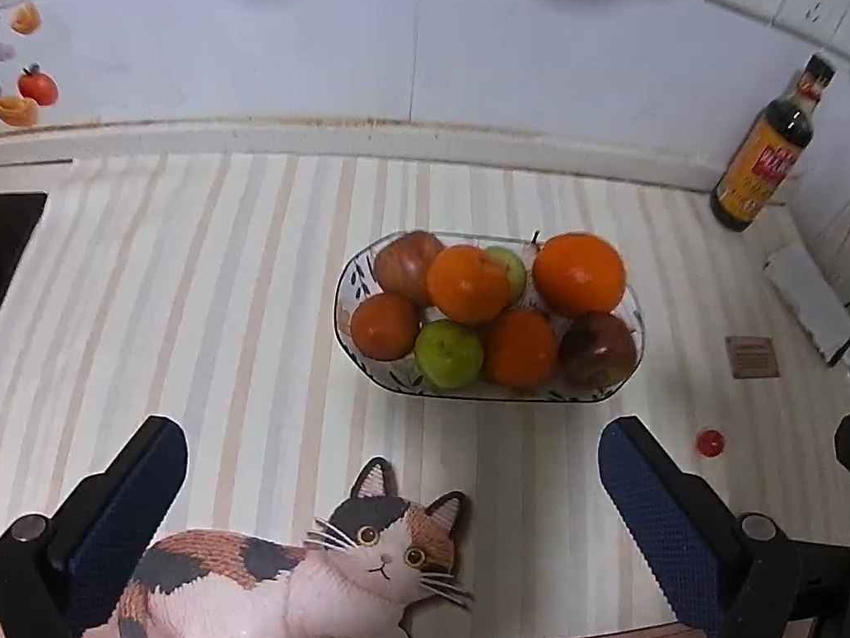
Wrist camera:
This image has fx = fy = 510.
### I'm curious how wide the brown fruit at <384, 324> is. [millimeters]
Probably around 50 mm.

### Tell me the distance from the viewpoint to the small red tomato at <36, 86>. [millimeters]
The camera is 464 mm from the small red tomato at <36, 86>.

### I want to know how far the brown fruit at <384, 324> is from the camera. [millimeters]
Its depth is about 377 mm.

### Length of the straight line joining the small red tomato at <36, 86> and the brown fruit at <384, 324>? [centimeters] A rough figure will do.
That's roughly 50 cm.

